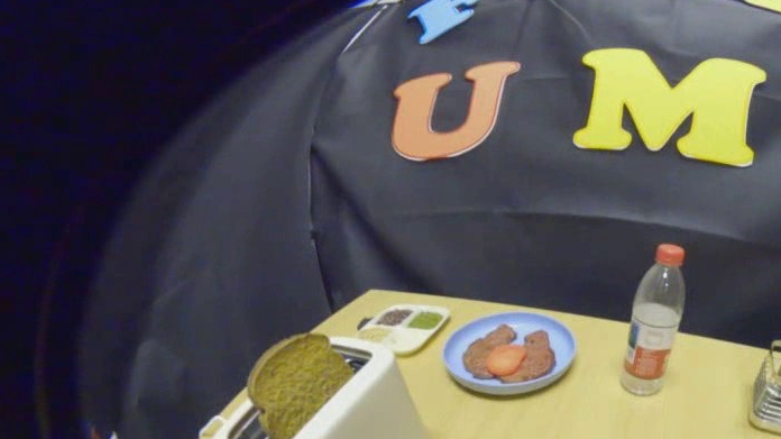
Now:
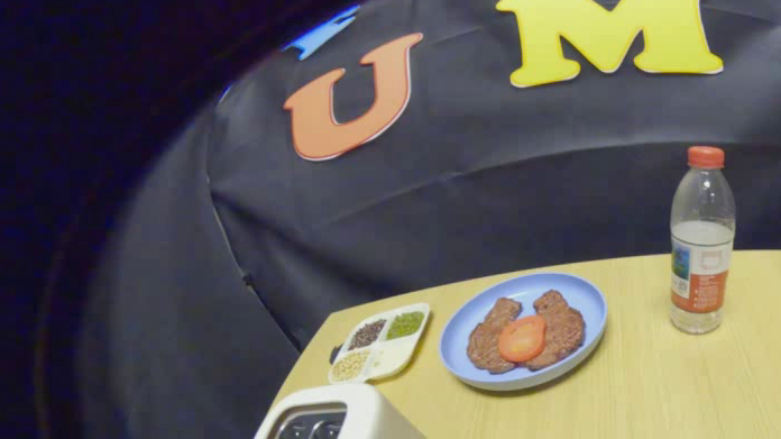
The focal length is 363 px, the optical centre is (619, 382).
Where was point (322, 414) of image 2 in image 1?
[351, 356]
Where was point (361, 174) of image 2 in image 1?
[436, 183]
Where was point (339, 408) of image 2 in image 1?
[365, 355]
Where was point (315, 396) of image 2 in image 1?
[349, 342]
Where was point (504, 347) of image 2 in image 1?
[490, 361]
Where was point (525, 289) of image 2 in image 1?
[524, 323]
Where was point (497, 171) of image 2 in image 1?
[542, 218]
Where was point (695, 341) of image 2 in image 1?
[631, 399]
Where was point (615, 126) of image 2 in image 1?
[647, 204]
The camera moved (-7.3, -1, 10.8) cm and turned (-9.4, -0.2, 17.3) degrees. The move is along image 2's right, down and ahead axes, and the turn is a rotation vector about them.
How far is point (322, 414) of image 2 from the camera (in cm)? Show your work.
Same point in image 1: (351, 356)
Lens distortion: too large to triangulate
Estimated depth ≈ 15.4 cm
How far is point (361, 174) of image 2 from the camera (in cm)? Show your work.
Same point in image 1: (436, 183)
Lens distortion: too large to triangulate
Estimated depth ≈ 41.4 cm
